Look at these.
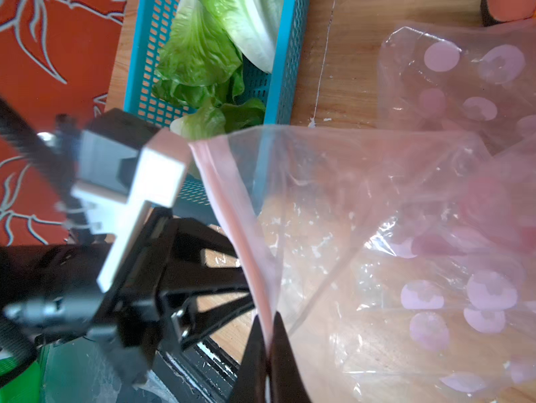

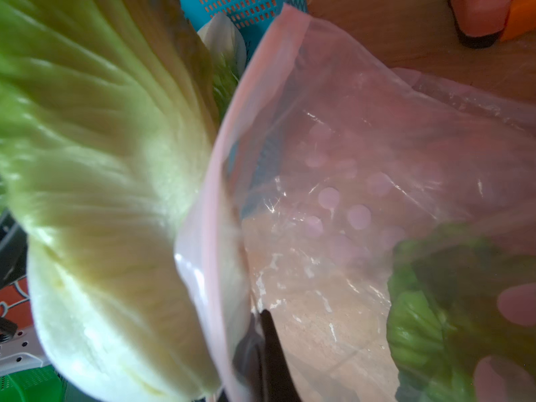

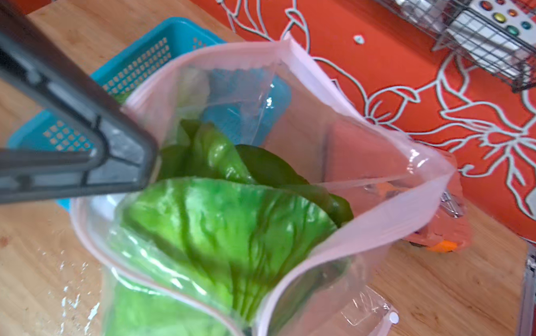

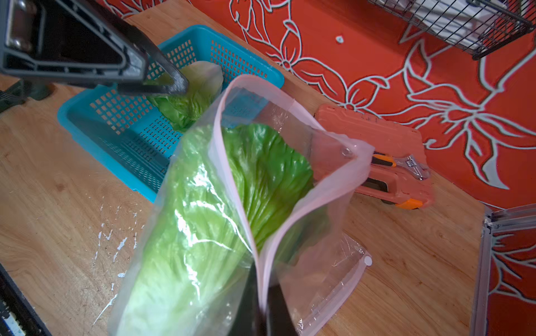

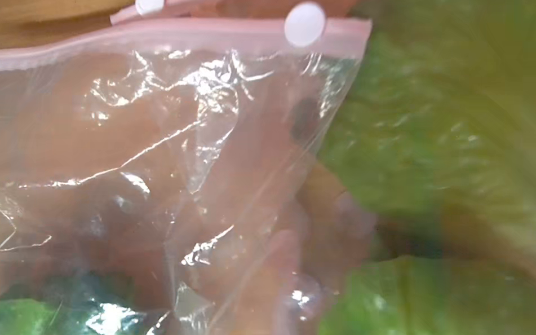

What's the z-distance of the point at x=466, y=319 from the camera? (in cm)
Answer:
The depth is 14.4 cm.
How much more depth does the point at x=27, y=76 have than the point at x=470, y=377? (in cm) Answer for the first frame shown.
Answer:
Around 28.2 cm, I think.
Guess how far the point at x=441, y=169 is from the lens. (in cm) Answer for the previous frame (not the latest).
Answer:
52.5 cm or so.
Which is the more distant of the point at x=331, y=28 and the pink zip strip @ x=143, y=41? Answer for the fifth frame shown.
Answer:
The more distant is the pink zip strip @ x=143, y=41.
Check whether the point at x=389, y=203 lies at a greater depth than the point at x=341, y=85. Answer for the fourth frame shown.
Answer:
no
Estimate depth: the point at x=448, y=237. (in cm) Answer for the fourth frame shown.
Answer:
It's 42.7 cm away.
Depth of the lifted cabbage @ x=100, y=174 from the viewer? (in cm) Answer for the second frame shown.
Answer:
6.4 cm, roughly.
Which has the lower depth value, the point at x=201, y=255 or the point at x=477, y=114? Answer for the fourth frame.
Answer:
The point at x=201, y=255 is closest.
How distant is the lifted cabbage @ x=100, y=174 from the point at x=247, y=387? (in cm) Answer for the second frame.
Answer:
I get 6.9 cm.
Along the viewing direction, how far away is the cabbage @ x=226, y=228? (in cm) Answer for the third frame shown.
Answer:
I'd estimate 10.1 cm.
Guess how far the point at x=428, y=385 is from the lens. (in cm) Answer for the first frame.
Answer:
Approximately 22.2 cm.
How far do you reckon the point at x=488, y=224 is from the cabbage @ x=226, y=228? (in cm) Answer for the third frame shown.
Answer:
Roughly 69.3 cm in a straight line.
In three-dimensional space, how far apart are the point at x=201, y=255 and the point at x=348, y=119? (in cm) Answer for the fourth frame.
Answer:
Around 46.2 cm.
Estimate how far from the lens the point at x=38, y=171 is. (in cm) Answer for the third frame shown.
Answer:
The depth is 7.9 cm.
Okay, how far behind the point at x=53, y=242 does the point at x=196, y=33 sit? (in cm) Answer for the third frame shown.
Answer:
Something like 12.0 cm.
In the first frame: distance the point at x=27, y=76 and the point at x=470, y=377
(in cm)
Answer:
roughly 86.9 cm
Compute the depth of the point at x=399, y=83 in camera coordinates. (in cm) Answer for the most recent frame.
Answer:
Approximately 16.5 cm.
